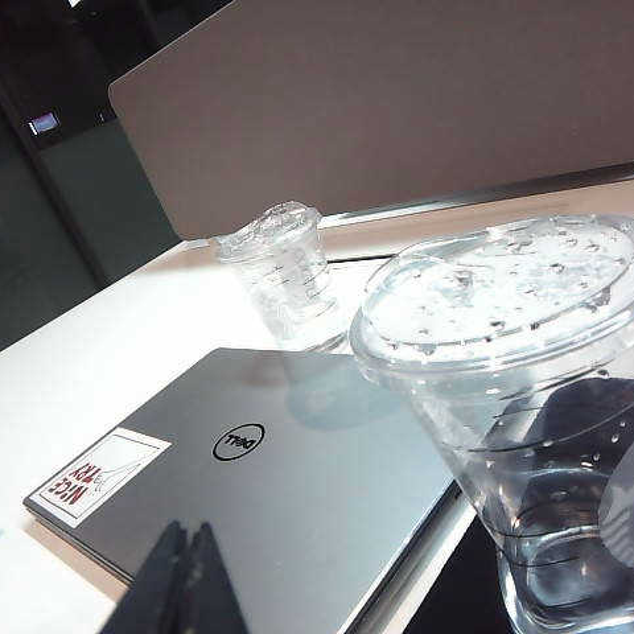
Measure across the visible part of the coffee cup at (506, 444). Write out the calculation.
True span ≈ 15.3 cm
Endpoints: (506, 223), (506, 604)
Span in the image = 604 − 223 = 381 px
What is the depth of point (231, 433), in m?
0.439
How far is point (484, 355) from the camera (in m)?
0.154
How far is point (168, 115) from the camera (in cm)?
101.5
